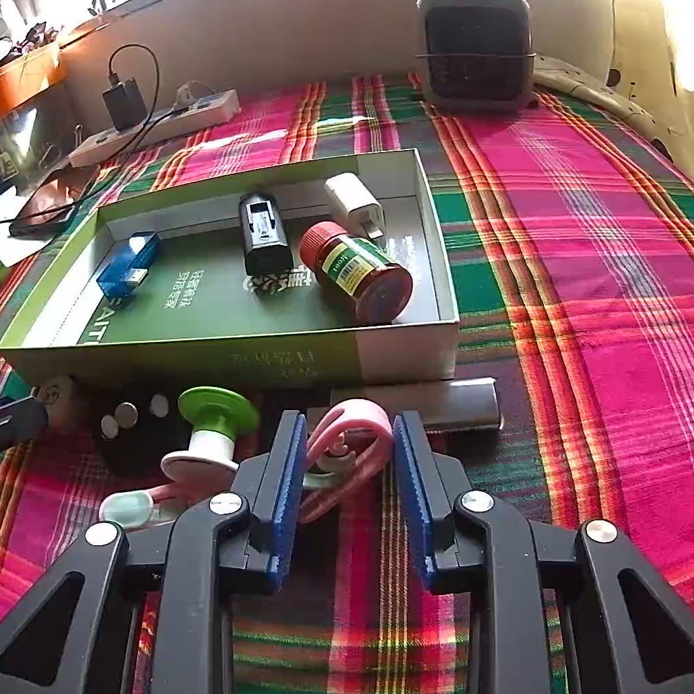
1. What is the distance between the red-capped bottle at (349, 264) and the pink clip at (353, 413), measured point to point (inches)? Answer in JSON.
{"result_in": 2.9}
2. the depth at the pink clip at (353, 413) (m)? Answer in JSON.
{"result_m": 0.125}
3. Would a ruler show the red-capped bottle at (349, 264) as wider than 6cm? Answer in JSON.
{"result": false}
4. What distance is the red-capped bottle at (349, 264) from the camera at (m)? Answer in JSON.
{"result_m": 0.178}
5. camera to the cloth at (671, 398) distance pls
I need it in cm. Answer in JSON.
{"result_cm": 14.0}
